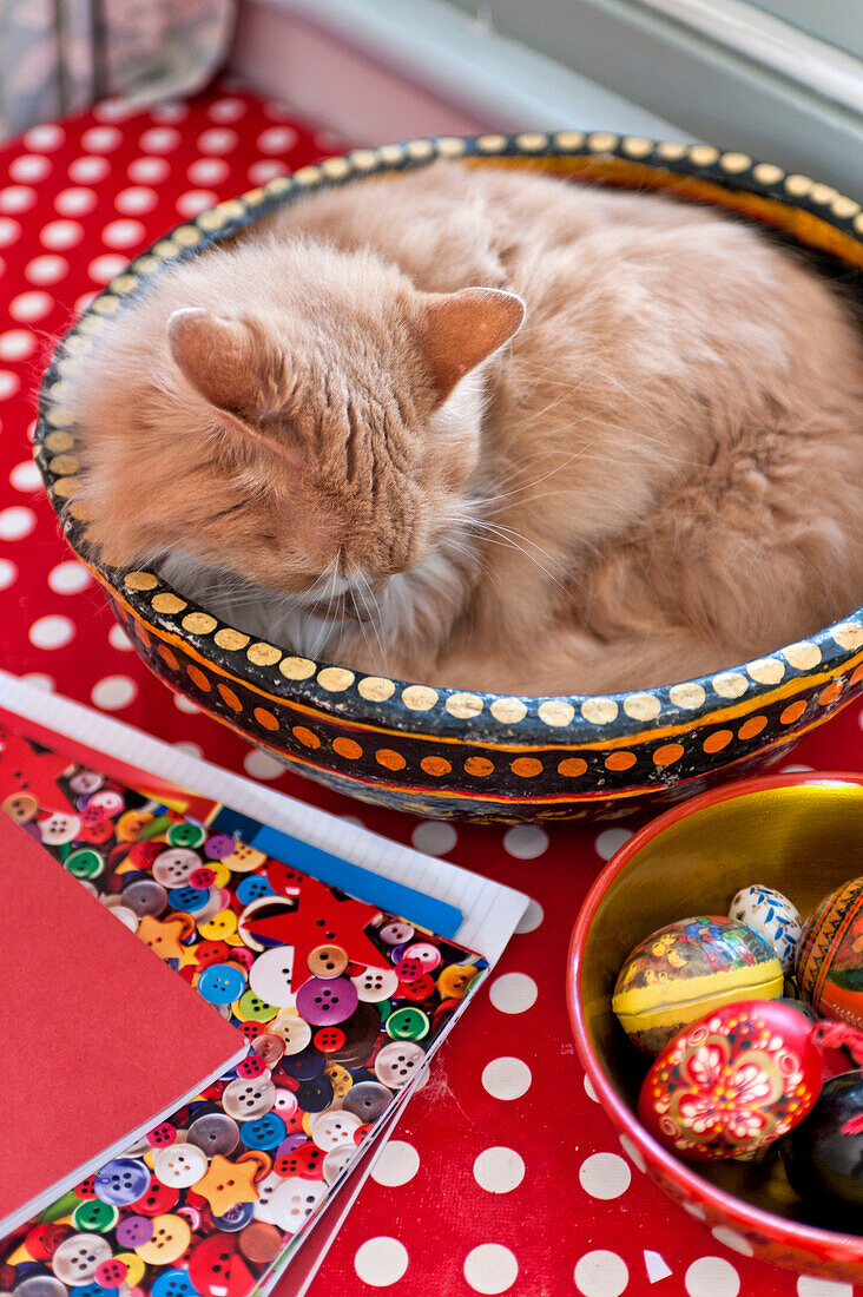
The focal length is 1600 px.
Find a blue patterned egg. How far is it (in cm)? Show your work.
Position in the image: (770, 920)
Opposite edges: (743, 887), (794, 970)
Apparent size = sqrt((794 - 743)**2 + (970 - 887)**2) = 97 px
Actual size ~ 3.3 cm
Depth = focal length * actual size / apparent size = 1600 * 3.3 / 97 = 54.4 cm
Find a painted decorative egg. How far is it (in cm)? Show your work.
Position in the image: (732, 1081)
Opposite edges: (649, 1131), (811, 1034)
Apparent size = sqrt((811 - 649)**2 + (1131 - 1034)**2) = 189 px
Actual size ~ 5.6 cm
Depth = focal length * actual size / apparent size = 1600 * 5.6 / 189 = 47.4 cm
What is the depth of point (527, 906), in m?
0.60
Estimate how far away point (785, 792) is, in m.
0.56
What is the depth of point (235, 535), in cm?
58.2
